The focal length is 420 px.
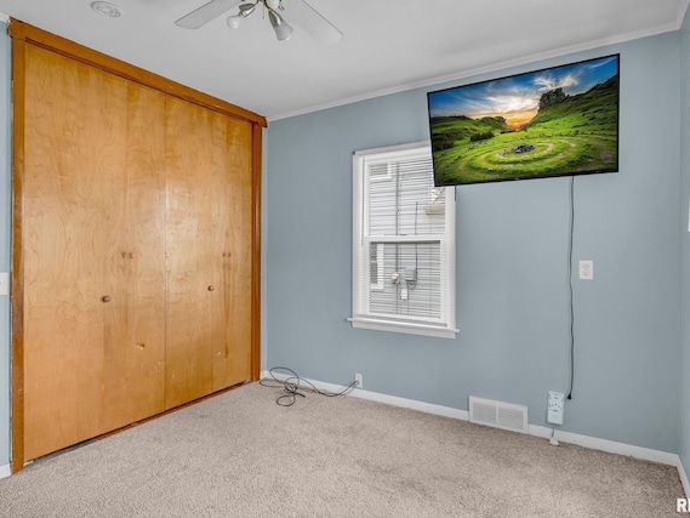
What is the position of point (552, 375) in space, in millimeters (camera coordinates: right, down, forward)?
(1276, 717, 2592)

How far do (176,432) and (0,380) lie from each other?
999mm

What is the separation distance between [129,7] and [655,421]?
3545 mm

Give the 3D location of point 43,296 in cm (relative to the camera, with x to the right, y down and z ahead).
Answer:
(-168, 21, 235)

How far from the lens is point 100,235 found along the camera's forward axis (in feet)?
8.61

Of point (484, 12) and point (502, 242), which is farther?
point (502, 242)

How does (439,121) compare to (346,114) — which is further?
(346,114)

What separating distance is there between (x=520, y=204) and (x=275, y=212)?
6.75 feet

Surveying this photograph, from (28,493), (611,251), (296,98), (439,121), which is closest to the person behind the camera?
(28,493)

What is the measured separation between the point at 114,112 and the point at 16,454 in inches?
80.1

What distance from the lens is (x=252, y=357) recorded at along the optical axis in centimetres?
375

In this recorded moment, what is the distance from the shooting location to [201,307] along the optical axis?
130 inches

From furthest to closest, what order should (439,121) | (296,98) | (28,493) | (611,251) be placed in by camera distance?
(296,98), (439,121), (611,251), (28,493)

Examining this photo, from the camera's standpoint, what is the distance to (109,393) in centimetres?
268

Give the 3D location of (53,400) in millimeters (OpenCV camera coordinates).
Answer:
(-1655, 807, 2408)

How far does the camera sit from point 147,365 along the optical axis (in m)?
2.90

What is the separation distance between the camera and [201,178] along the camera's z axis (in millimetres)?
3274

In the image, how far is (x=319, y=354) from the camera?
356 cm

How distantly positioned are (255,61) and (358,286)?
1.76 m

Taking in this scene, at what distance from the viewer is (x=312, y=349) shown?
3597 millimetres

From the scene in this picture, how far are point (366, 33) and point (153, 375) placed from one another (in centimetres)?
260

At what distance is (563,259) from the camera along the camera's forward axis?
8.41 feet

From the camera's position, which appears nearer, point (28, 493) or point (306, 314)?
point (28, 493)
